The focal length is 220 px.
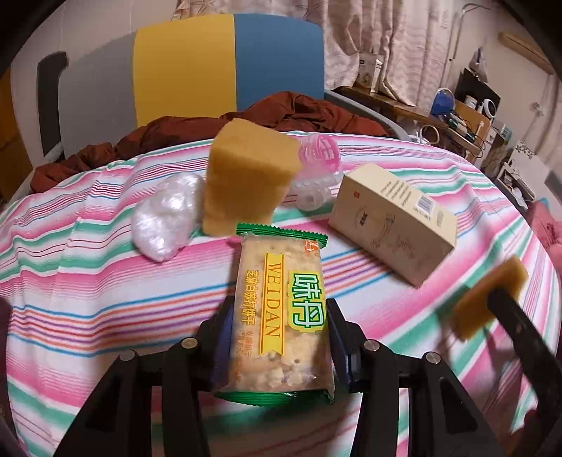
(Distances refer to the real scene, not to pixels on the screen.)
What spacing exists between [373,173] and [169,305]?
0.576 feet

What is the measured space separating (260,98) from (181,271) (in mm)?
778

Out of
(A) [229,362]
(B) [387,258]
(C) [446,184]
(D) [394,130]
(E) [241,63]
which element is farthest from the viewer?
(E) [241,63]

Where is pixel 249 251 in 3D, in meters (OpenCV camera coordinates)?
(-0.018, 0.003, 0.127)

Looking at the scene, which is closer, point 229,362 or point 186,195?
point 229,362

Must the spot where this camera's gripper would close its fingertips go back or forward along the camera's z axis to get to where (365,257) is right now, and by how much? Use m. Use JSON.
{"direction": "forward", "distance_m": 0.031}

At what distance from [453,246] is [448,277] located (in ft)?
0.219

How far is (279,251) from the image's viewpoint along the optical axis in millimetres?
129

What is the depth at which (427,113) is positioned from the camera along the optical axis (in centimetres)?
87.0

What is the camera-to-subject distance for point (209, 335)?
7.9 cm

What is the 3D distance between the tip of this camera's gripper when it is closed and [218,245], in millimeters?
61

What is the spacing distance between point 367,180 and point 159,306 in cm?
16.6

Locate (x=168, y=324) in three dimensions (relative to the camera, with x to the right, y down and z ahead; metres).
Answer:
(-0.066, 0.047, 0.110)

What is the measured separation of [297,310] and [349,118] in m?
0.593

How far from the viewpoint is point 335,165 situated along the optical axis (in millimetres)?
160

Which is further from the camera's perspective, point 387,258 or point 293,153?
point 387,258

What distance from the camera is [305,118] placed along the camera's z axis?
1.529ft

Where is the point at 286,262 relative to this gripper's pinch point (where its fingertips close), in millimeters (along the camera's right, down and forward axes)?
(5, -25, -7)

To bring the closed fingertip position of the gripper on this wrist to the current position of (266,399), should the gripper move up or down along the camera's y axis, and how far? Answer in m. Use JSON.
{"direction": "down", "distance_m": 0.029}

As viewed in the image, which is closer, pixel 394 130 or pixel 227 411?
pixel 227 411

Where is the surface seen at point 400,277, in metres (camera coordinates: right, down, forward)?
(0.097, 0.026, 0.151)

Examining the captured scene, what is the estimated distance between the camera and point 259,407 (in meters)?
0.087

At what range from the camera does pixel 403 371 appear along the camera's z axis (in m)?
0.061

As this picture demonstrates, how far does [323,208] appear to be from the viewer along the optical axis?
194 millimetres

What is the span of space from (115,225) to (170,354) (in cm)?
16.2

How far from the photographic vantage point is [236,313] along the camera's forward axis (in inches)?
3.93

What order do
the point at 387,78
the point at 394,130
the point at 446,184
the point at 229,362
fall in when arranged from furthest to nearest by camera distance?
the point at 387,78 → the point at 394,130 → the point at 446,184 → the point at 229,362
